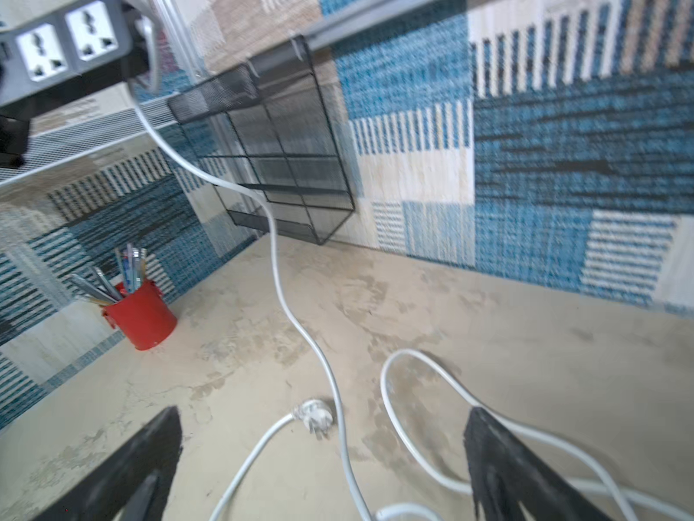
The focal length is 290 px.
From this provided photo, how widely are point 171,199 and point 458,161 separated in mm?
675

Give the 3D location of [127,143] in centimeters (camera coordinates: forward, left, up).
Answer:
(63.2, 50.6, 25.0)

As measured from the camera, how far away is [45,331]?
58.0 cm

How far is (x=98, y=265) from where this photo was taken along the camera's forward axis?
630 mm

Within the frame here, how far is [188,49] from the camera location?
672 millimetres

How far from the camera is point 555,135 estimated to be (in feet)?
1.219

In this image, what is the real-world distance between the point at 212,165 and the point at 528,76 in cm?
72.6

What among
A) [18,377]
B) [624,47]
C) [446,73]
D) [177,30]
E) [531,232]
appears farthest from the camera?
[177,30]

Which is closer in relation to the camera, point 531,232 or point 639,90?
point 639,90

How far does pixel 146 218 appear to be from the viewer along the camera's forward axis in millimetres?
686

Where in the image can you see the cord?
(282, 297)

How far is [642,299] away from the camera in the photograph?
0.405m

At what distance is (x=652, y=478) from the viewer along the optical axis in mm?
269

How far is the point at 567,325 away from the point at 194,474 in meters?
0.502

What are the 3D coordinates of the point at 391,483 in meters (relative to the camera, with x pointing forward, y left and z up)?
(0.302, -0.044, -0.210)

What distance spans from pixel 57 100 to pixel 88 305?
1.823 ft

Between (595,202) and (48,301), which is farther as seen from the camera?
(48,301)

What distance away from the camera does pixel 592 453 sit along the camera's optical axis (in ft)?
0.952
